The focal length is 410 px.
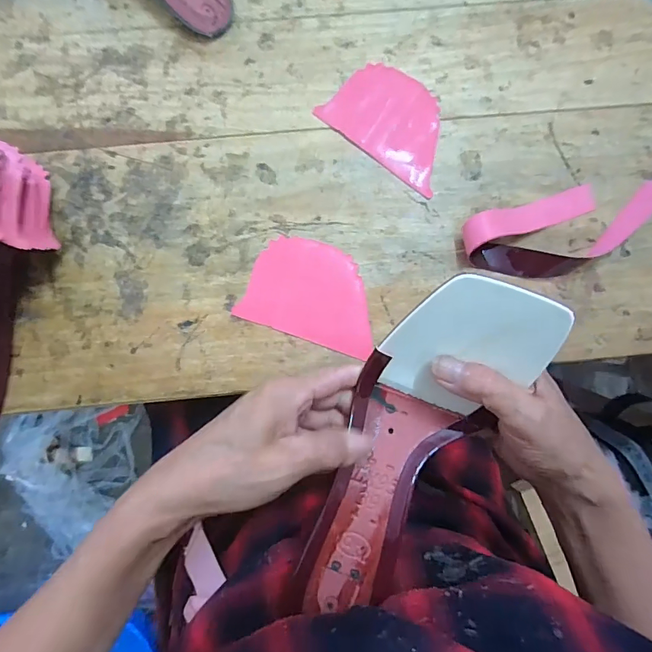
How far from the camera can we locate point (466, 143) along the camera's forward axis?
1.302ft

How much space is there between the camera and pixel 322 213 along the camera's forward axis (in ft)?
1.265

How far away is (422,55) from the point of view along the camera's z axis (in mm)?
409

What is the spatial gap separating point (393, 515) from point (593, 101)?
0.430 metres

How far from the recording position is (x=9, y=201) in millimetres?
321

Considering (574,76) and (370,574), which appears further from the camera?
(574,76)

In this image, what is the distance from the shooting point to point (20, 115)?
0.397 metres

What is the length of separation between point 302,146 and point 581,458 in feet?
1.107

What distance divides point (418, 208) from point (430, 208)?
1.1cm

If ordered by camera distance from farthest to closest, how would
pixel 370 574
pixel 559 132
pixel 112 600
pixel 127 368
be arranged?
pixel 559 132, pixel 127 368, pixel 370 574, pixel 112 600

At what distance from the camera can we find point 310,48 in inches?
16.12

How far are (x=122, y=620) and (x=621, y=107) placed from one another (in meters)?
0.584

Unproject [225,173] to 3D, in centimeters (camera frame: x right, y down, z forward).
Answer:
(-9.4, -14.2, 38.8)

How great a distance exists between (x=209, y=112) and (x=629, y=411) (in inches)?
27.73

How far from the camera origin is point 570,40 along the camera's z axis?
415 millimetres

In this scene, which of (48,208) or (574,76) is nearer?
(48,208)

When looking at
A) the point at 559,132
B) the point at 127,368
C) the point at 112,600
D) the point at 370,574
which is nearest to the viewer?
the point at 112,600

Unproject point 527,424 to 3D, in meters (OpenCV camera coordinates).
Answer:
(0.111, 0.055, 0.229)

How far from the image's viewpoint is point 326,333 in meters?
0.369

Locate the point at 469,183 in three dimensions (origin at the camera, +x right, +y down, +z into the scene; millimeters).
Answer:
(136, -135, 393)

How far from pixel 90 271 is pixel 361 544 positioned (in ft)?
1.051

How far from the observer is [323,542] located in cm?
25.5

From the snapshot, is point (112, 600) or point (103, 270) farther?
point (103, 270)
